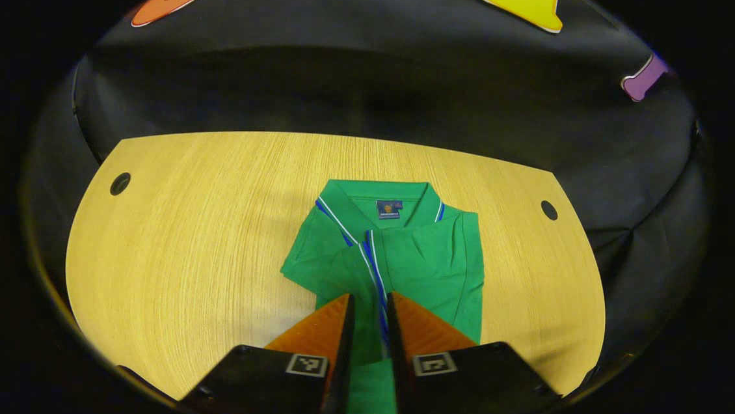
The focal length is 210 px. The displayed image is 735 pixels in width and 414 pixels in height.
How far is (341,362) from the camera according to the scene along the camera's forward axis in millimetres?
66

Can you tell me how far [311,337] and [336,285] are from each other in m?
0.117

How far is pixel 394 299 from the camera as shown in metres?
0.138

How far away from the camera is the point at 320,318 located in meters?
0.107

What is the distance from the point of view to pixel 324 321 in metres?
0.103

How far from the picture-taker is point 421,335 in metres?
0.086

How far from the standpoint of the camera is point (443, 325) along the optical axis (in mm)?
95

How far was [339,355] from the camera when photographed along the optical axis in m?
0.070

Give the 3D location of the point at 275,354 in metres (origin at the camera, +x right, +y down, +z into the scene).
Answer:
(-0.039, 0.071, 0.061)

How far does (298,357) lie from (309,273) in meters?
0.150

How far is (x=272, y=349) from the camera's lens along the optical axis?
0.233 feet

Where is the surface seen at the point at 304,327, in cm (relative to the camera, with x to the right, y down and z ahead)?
(-3.5, 7.6, 9.5)

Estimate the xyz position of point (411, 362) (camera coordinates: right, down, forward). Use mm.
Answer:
(18, 72, 62)

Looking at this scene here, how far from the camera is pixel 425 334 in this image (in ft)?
0.287

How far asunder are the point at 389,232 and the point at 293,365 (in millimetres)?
200

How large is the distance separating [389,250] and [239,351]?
192 millimetres

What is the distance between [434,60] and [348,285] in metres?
0.318
